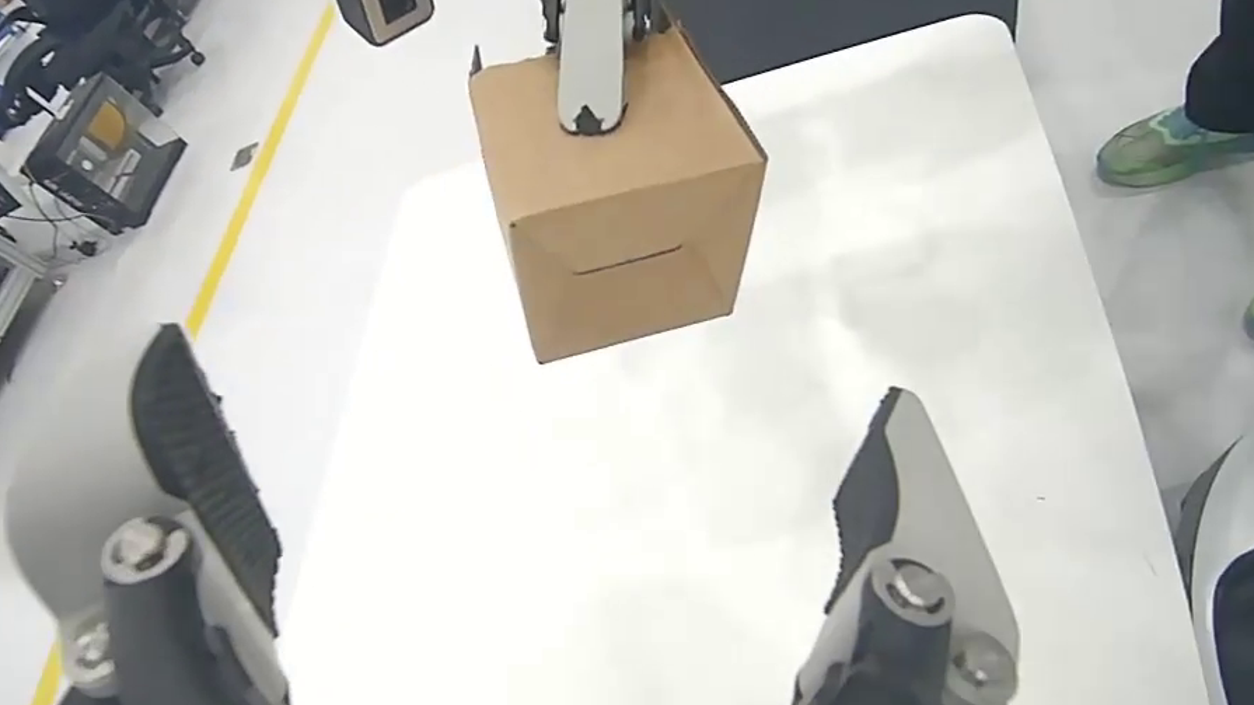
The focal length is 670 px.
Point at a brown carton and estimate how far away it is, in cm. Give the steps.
Location: (629, 229)
Edges: (499, 219), (761, 150)
Size in the image = sqrt((761 - 499)^2 + (219 - 150)^2) = 271 px
Physical size ≈ 8.5 cm
Distance = focal length * physical size / size in the image = 670 * 8.5 / 271 = 21.0 cm
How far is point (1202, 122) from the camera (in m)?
0.94
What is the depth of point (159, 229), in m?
2.64
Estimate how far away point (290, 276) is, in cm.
203.9
